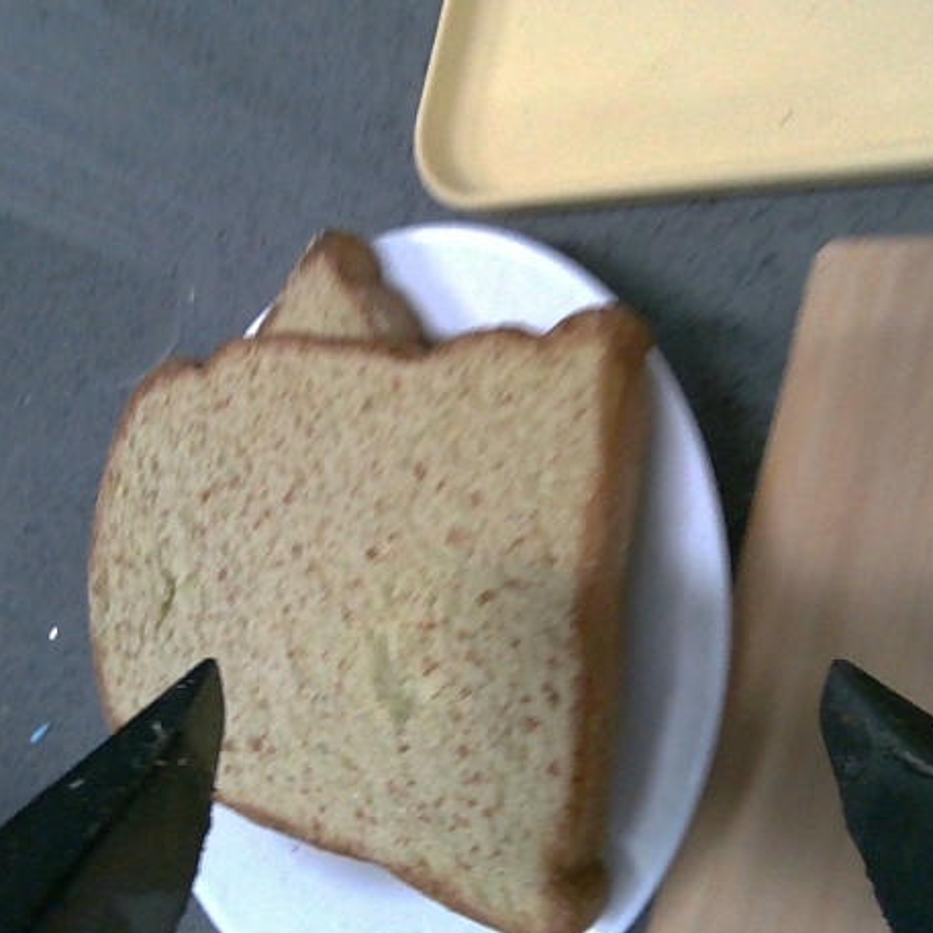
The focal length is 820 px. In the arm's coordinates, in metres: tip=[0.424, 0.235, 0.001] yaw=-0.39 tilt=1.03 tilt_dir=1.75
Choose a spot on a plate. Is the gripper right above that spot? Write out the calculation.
Plate: at (684, 554)
Going straight down, the gripper lands at: (705, 701)
Gap right in the picture ≈ 0.000 m
Gap up in the picture ≈ 0.027 m
Picture right, in the arm's axes = (cos(yaw), sin(yaw)) = (cos(-0.39), sin(-0.39)) = (0.925, -0.380)
Picture up, in the arm's axes = (-sin(yaw), cos(yaw)) = (0.380, 0.925)
Move = gap right × picture right + gap up × picture up = 0.000 × (0.925, -0.380) + 0.027 × (0.380, 0.925) = (0.010, 0.025) m
Goal = tip + move = (0.424, 0.235) + (0.010, 0.025) = (0.434, 0.260) m
Distance to move = √(0.010² + 0.025²) = 0.027 m
Lined up (within 0.02 m)? 0.027 ≥ 0.02, so no
